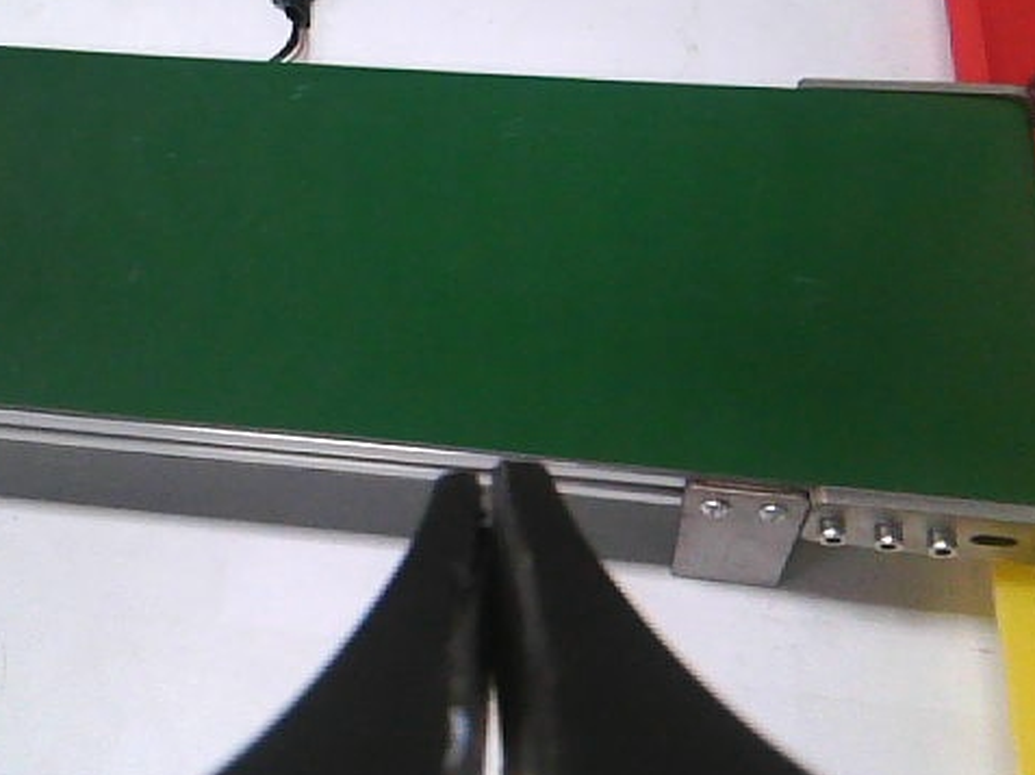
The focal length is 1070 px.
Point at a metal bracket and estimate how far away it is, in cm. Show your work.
Position in the image: (740, 528)
Opposite edges: (680, 525), (794, 540)
Apparent size = √((794 - 680)² + (540 - 525)²) = 115 px
Physical size ≈ 3.2 cm
Depth = focal length × physical size / apparent size = 1070 × 3.2 / 115 = 29.8 cm
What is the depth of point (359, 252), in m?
0.345
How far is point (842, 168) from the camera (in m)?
0.350
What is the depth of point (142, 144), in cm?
37.8
